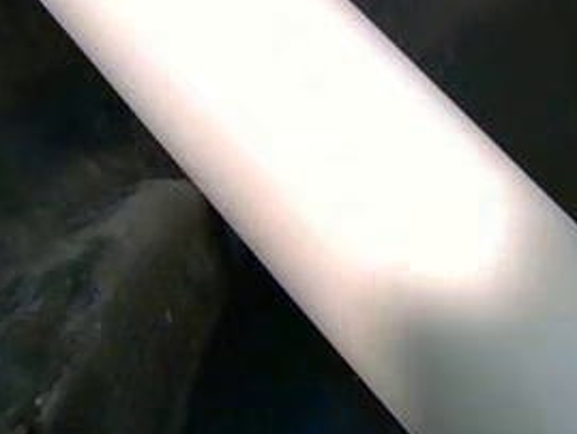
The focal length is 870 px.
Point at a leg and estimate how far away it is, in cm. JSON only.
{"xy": [365, 209], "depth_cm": 8.9}
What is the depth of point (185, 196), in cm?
9.3
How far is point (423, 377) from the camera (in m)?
0.085
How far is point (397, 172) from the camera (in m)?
0.091
